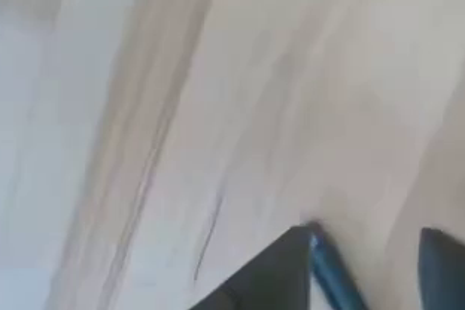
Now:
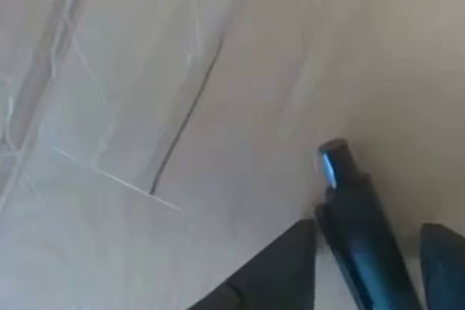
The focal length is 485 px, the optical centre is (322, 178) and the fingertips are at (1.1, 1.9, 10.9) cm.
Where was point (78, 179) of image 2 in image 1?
[153, 279]
